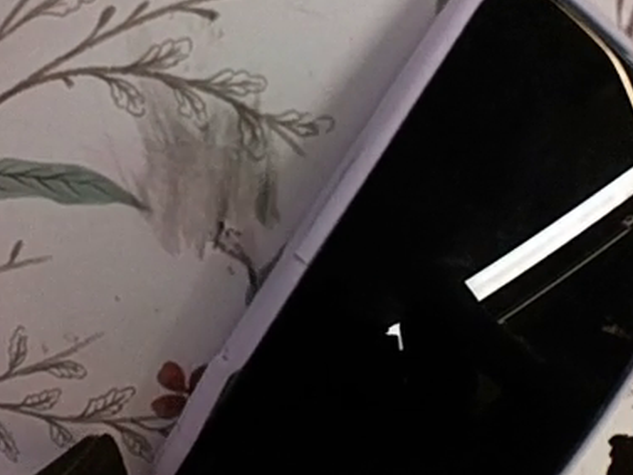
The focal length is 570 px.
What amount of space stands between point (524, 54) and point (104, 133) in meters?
0.076

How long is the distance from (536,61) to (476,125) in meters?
0.017

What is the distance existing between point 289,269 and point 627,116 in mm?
72

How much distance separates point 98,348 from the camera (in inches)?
4.00

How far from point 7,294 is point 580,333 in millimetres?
112

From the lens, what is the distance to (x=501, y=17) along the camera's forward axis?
0.306 ft

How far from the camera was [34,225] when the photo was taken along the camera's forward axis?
0.313ft

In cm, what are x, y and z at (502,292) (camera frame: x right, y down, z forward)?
(3.5, 1.1, 10.3)

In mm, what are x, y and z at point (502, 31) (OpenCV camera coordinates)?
(33, -37, 94)

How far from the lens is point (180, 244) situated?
99 mm

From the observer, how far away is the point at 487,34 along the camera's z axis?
9.4 centimetres

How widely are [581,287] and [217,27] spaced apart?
85 millimetres

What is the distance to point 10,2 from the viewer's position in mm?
87

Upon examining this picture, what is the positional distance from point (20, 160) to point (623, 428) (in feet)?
0.472

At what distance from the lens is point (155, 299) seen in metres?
0.101

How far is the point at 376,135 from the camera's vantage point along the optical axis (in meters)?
0.097

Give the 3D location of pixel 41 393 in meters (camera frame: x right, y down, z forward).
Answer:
(-0.054, 0.031, 0.102)

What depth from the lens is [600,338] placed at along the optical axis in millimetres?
109
